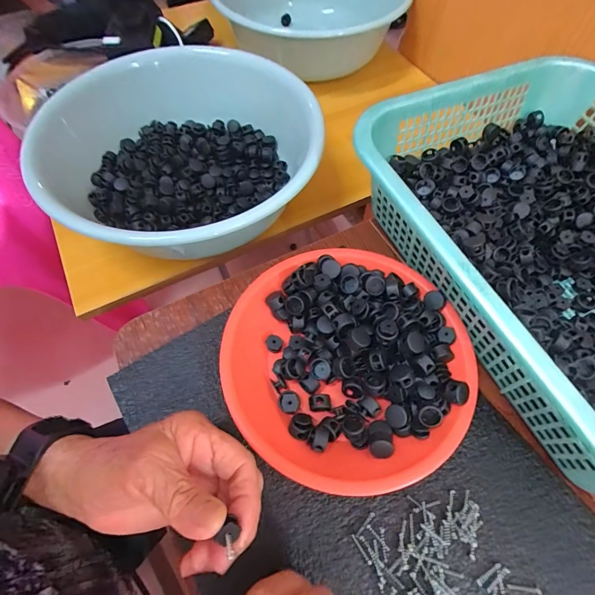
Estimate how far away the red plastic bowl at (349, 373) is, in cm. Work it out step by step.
Opposite edges: (219, 371), (477, 371)
True size ≈ 20.7 cm
Apparent size = 477 - 219 = 258 px
Focal length ≈ 360 px
Distance from the camera = focal length * true size / apparent size = 360 * 20.7 / 258 = 28.9 cm
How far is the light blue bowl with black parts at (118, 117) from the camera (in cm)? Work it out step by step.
Opposite edges: (20, 153), (322, 153)
True size ≈ 35.4 cm
Apparent size = 322 - 20 = 302 px
Distance from the camera = focal length * true size / apparent size = 360 * 35.4 / 302 = 42.2 cm
